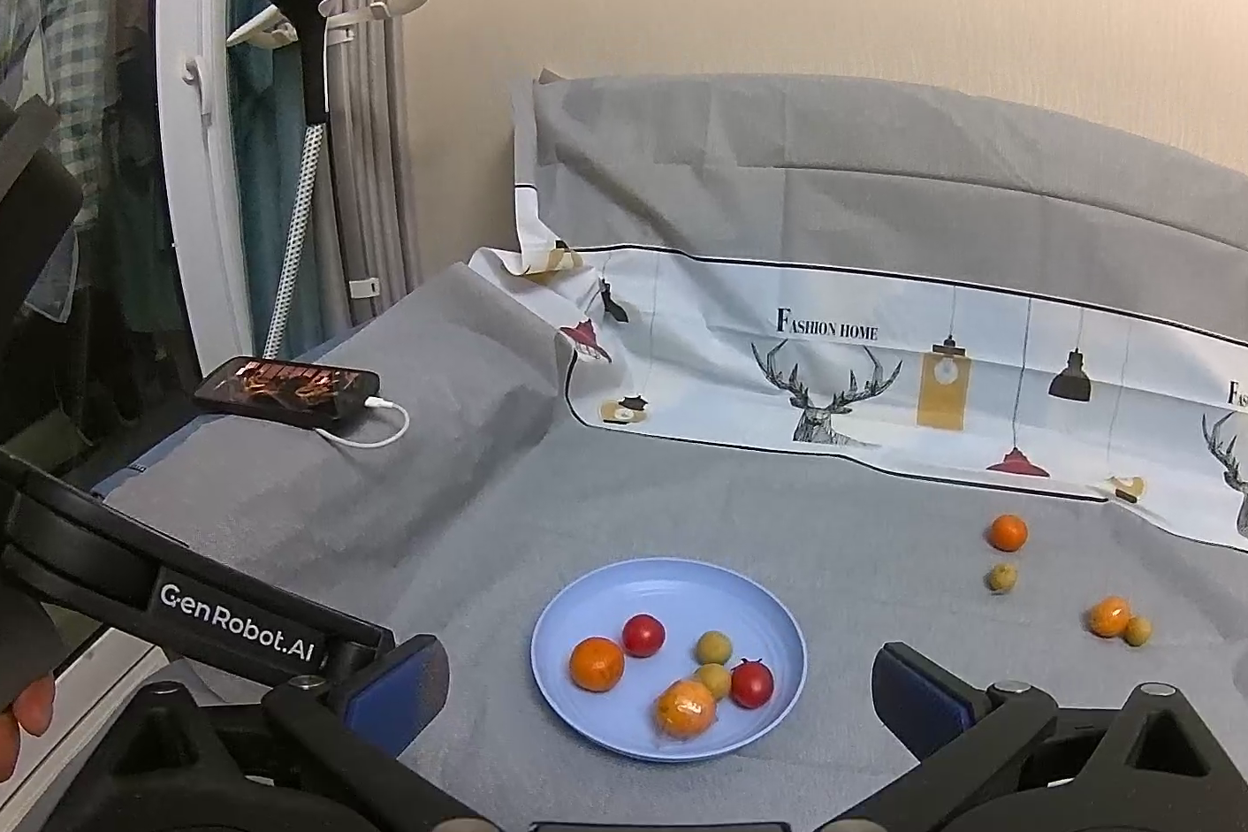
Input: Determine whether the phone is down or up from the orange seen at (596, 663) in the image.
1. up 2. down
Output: 1. up
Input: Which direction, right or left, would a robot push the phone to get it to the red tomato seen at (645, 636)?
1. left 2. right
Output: 2. right
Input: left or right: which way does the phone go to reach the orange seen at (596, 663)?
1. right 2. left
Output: 1. right
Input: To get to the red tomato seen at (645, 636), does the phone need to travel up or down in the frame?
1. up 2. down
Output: 2. down
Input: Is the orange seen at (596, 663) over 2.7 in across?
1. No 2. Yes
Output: 1. No
